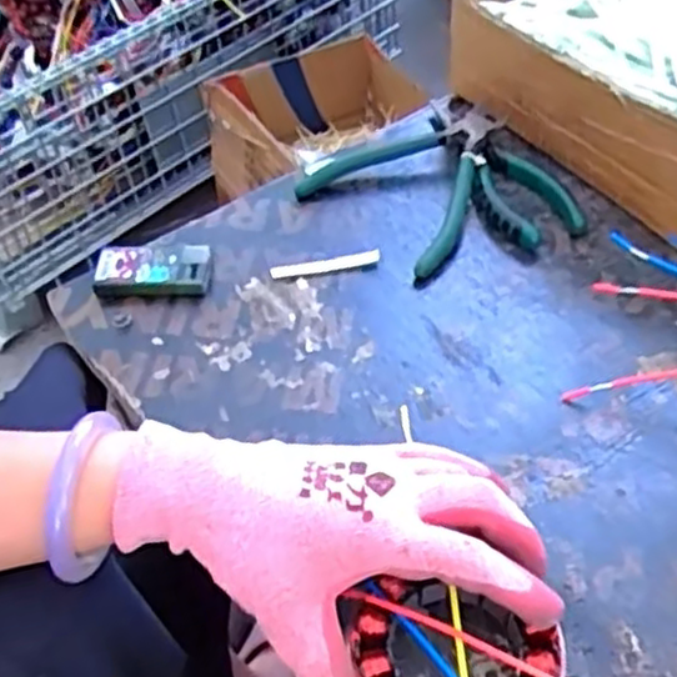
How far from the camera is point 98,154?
3.995ft

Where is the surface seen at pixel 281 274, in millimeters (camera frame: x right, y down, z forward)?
(-34, -40, 543)

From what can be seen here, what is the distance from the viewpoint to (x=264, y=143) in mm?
1155

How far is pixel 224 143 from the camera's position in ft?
4.307

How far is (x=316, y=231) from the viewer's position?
569 mm

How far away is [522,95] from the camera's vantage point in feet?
1.960

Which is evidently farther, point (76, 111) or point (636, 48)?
point (76, 111)

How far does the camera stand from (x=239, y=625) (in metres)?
0.770

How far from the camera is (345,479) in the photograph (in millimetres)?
358

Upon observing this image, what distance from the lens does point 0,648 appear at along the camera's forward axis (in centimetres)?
36.5

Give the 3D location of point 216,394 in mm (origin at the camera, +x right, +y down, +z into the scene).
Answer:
(-67, 30, 490)

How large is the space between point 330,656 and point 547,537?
0.424 feet

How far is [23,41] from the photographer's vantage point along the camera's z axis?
132.9 centimetres

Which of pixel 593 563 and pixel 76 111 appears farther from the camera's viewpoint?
pixel 76 111

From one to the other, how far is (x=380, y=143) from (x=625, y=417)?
0.858ft

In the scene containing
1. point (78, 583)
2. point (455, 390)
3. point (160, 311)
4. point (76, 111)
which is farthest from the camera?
point (76, 111)

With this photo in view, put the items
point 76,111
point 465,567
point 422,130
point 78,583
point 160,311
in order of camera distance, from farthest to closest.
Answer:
point 76,111 → point 422,130 → point 160,311 → point 78,583 → point 465,567

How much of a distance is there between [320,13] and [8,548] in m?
1.197

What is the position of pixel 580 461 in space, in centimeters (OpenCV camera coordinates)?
(12.5, 6.3, 45.2)

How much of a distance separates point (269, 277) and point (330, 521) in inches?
8.97

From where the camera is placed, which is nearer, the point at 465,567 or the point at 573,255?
the point at 465,567

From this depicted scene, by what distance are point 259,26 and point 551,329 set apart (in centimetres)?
95.0

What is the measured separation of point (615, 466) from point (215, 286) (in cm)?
25.5
